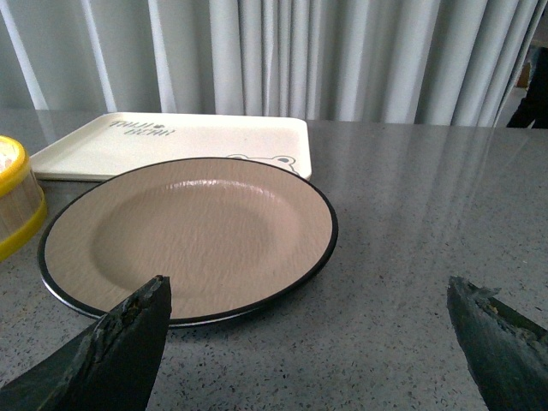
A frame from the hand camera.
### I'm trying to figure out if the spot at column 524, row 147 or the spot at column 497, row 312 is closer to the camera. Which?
The spot at column 497, row 312.

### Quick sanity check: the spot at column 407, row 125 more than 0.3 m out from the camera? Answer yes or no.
Yes.

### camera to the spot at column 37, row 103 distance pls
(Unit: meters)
~0.697 m.

